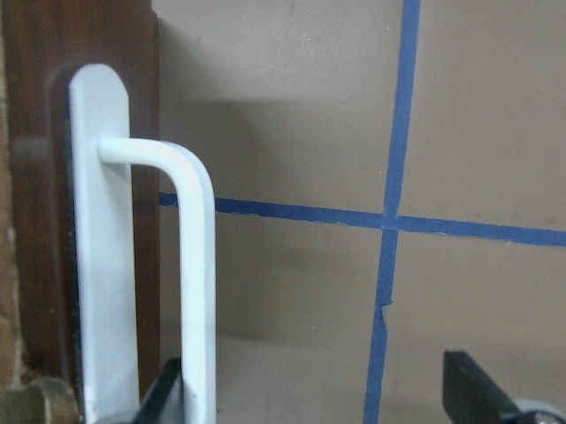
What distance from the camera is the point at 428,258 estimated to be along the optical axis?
10.20 inches

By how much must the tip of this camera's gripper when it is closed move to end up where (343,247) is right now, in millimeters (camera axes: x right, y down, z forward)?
(26, -35, 110)

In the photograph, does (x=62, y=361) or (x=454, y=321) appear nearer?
(x=62, y=361)

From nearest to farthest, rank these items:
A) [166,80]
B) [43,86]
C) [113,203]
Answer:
[43,86] < [113,203] < [166,80]

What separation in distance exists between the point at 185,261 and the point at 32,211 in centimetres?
4.7

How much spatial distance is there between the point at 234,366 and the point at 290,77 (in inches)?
8.07

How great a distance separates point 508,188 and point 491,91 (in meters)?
0.059

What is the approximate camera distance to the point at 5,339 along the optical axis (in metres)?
0.119

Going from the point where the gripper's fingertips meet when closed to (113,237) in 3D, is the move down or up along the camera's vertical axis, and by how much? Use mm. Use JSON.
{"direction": "up", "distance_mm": 50}

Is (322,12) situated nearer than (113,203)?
No

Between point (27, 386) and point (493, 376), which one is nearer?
point (27, 386)

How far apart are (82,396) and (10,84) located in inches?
3.98

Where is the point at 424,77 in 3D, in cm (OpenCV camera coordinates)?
(8.2, -8.0, 24.7)

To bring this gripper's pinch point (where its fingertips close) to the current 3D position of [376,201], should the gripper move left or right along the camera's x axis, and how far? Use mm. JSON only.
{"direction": "right", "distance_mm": 46}

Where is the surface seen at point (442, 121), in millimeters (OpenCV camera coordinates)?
(94, -54, 248)

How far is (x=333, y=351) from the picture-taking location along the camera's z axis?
0.278 metres

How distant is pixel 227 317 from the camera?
292mm

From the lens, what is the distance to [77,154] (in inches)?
5.14

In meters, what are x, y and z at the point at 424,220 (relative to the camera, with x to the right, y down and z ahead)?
(0.085, 0.007, 0.257)

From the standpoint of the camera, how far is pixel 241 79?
270 millimetres

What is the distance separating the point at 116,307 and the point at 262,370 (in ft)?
0.560

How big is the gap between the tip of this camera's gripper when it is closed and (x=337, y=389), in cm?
13.9

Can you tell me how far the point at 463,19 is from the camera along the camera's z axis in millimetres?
240

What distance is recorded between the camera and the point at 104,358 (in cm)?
14.2

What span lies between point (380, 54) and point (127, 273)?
19.4 centimetres

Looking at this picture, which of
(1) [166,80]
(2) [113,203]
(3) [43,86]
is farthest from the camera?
(1) [166,80]

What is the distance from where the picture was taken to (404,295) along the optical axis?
265 millimetres
